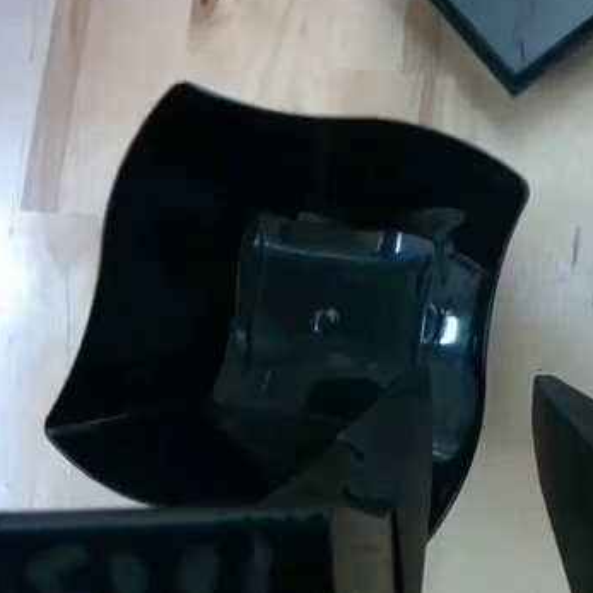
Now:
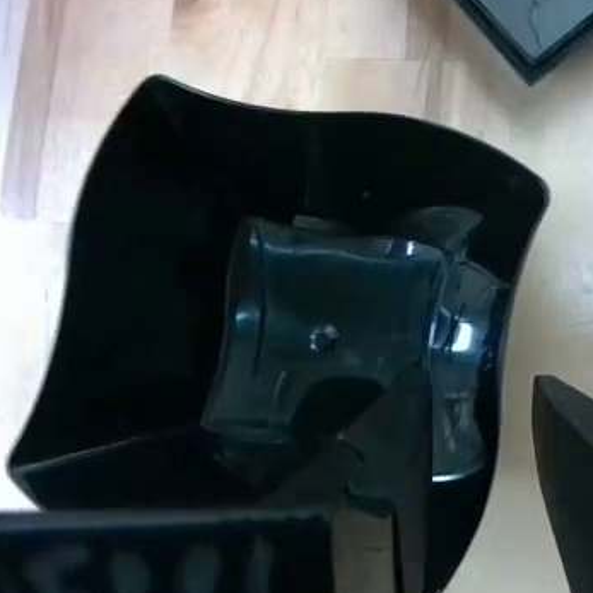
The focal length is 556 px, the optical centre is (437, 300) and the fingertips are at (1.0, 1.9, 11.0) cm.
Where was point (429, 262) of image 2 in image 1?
[419, 259]
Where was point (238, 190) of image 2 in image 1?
[250, 188]
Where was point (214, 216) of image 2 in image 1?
[227, 211]
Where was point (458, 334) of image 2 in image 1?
[446, 324]
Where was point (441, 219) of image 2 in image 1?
[430, 216]
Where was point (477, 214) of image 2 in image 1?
[461, 212]
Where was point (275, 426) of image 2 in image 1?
[279, 401]
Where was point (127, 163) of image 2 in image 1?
[154, 162]
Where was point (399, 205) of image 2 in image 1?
[393, 203]
